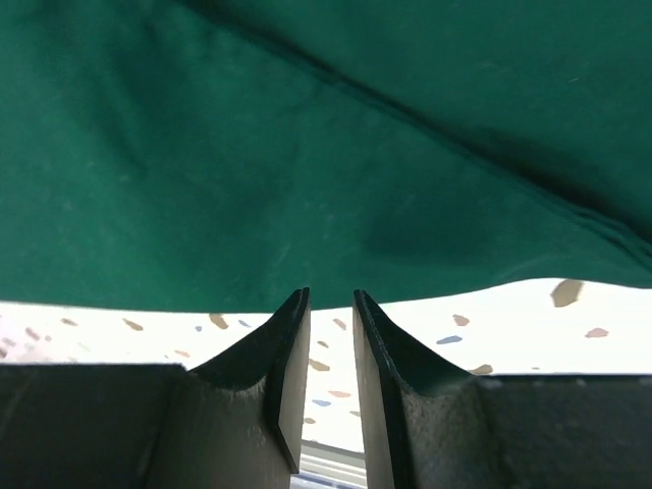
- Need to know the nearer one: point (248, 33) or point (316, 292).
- It's point (248, 33).
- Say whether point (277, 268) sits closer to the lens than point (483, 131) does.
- No.
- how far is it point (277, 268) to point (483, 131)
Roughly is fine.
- 4 inches or so.
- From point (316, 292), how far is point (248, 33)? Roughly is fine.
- approx 4 inches
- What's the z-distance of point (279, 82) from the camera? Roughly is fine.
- About 6 inches.
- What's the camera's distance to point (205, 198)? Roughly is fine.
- Roughly 6 inches from the viewpoint.
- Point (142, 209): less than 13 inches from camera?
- Yes.
